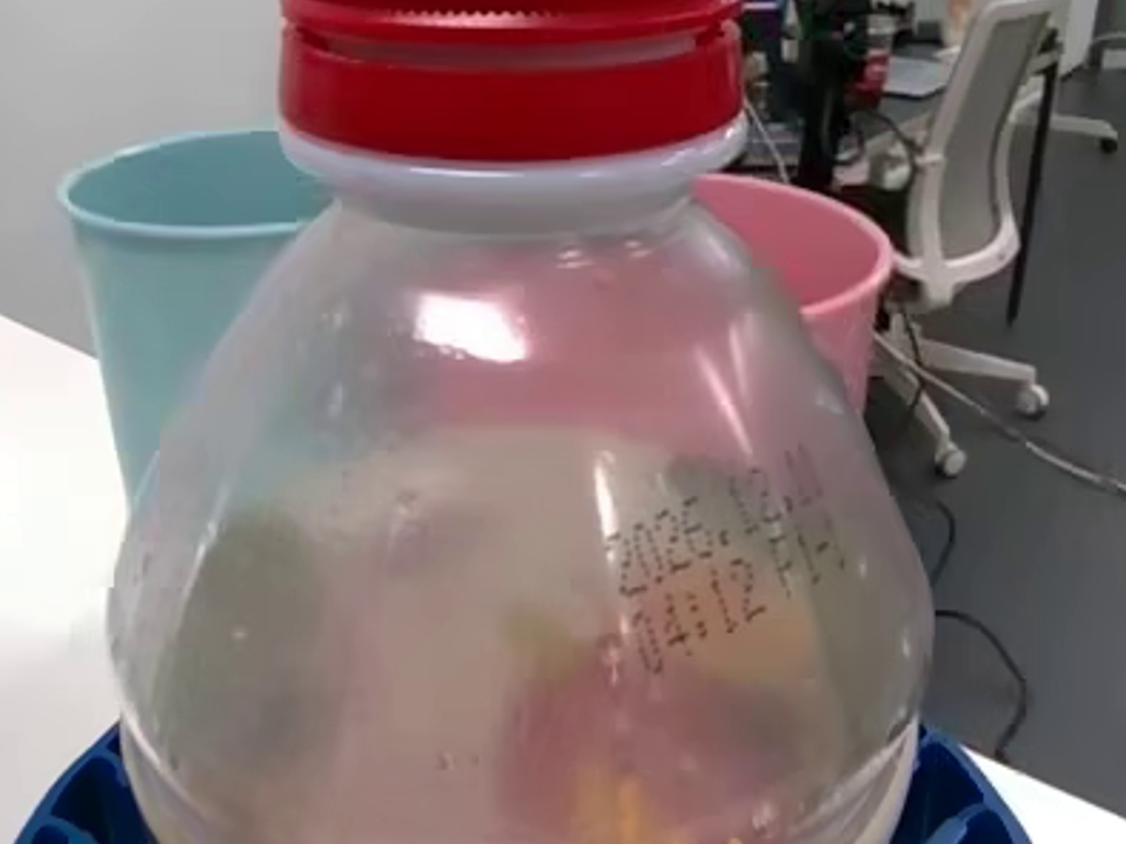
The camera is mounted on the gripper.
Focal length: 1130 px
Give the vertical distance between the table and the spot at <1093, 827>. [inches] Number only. 0.0
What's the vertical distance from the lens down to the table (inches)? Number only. 13.3
